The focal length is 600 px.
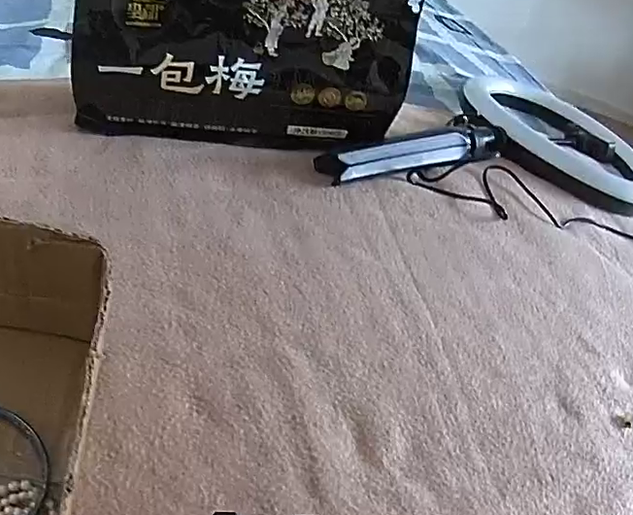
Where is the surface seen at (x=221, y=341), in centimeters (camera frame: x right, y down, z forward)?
(-4.7, 4.1, 29.2)

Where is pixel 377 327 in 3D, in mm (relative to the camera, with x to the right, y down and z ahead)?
(33, 38, 328)

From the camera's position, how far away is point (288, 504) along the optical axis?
0.762ft

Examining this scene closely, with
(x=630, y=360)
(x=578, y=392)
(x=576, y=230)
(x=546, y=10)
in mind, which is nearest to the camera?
(x=578, y=392)

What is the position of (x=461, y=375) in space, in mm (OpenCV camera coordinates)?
(81, 63, 321)

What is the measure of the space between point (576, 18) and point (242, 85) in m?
1.751

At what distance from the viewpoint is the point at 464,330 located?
350mm

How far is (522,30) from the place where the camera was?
1745 millimetres

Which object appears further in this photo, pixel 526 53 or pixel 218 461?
pixel 526 53

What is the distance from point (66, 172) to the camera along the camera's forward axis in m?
0.366

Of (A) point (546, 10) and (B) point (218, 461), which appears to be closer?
(B) point (218, 461)

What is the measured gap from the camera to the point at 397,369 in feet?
1.015

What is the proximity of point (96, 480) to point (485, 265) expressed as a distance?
0.296 meters

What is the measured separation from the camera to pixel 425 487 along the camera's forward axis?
26.0cm

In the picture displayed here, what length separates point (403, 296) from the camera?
1.170 ft

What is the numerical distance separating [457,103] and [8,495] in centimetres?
61.6

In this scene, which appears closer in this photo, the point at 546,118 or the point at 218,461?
the point at 218,461

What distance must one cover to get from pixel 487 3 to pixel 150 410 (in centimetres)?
175.5

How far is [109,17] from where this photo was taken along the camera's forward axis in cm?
35.8

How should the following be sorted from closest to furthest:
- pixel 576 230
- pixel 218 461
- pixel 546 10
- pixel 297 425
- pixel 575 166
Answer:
pixel 218 461 → pixel 297 425 → pixel 576 230 → pixel 575 166 → pixel 546 10

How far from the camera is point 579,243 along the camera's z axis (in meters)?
0.481

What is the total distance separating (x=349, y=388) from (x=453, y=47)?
0.749 metres

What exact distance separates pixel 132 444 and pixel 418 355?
0.162m
